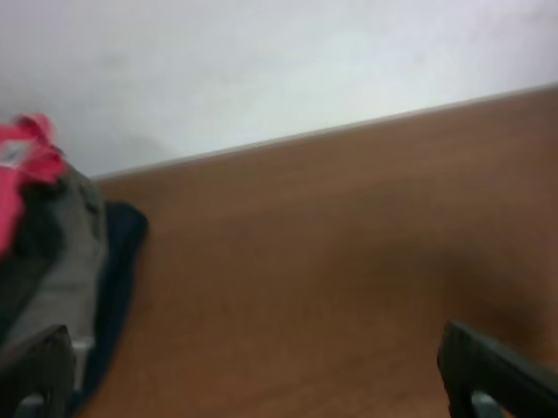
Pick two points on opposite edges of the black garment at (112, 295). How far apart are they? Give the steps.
Actual size: about 20.9 cm
Edge pixels: (97, 389), (128, 205)
Apparent size = sqrt((128 - 97)^2 + (389 - 205)^2) = 187 px
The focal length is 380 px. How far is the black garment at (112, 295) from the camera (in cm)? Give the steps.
Depth = focal length * actual size / apparent size = 380 * 20.9 / 187 = 42.5 cm
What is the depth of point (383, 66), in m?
0.582
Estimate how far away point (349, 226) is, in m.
0.472
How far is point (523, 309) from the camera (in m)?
0.375
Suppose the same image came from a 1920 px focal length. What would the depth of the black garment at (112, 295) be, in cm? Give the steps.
Depth = focal length * actual size / apparent size = 1920 * 20.9 / 187 = 214.6 cm
